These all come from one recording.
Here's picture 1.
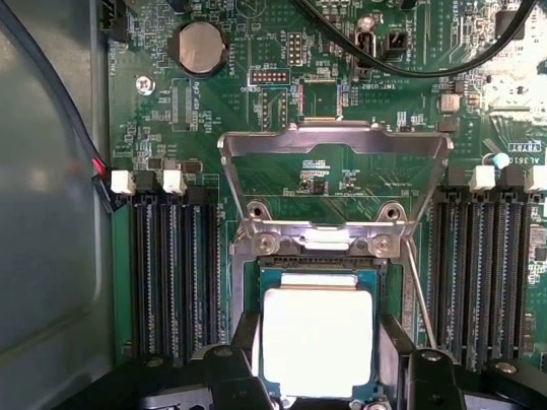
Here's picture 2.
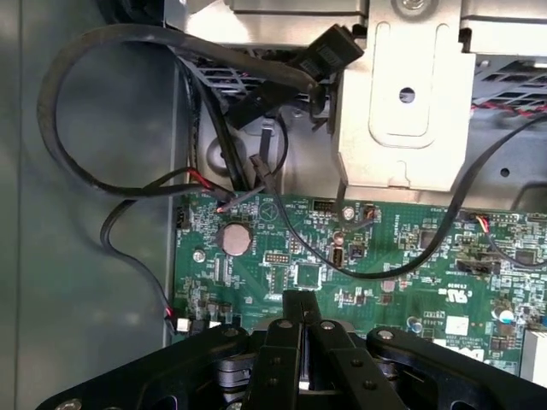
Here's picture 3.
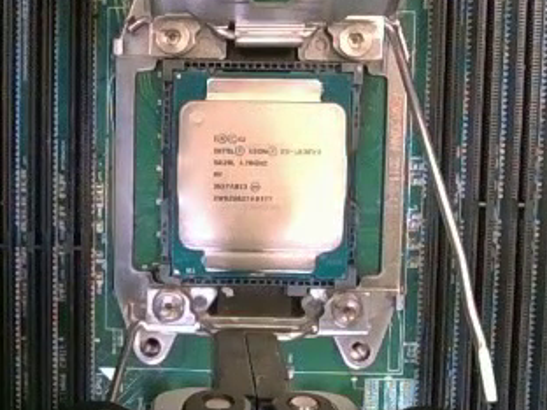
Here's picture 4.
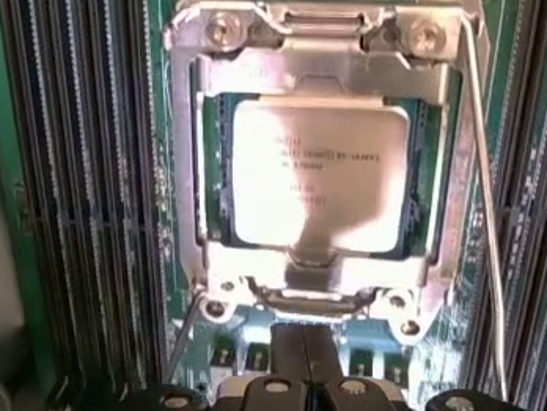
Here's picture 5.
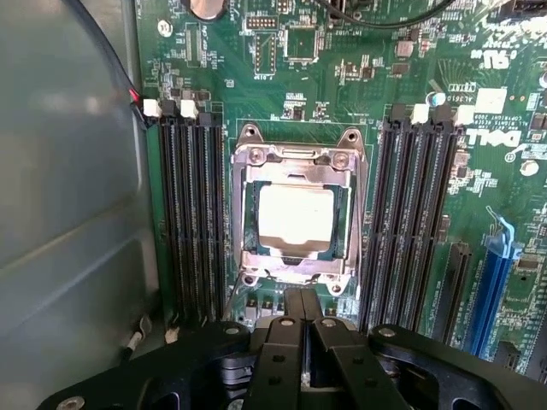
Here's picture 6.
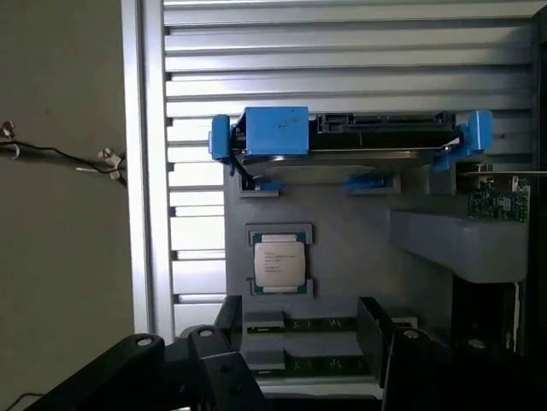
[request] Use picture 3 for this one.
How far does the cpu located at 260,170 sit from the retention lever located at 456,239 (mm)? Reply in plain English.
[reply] The distance separating the retention lever located at 456,239 and the cpu located at 260,170 is roughly 55 mm.
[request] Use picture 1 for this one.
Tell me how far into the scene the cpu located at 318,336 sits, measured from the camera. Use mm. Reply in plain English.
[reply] The range from the camera to the cpu located at 318,336 is 139 mm.
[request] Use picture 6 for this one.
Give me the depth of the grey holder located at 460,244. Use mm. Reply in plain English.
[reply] By my estimate, the grey holder located at 460,244 is 162 mm from the camera.
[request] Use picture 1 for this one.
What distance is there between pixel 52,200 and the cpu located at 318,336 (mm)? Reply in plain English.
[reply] Straight-line distance, pixel 52,200 to the cpu located at 318,336: 104 mm.
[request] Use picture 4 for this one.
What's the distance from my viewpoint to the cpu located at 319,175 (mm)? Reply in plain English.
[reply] From where the picture was taken, the cpu located at 319,175 is about 155 mm away.
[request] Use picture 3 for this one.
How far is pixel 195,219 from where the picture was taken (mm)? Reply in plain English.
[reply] Measured from the camera, pixel 195,219 is 177 mm away.
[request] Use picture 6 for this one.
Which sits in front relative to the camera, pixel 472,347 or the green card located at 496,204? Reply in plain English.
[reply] Between the green card located at 496,204 and pixel 472,347, the nearer to the camera turns out to be pixel 472,347.
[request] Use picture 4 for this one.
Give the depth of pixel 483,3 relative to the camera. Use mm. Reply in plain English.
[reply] The camera depth at pixel 483,3 is 140 mm.
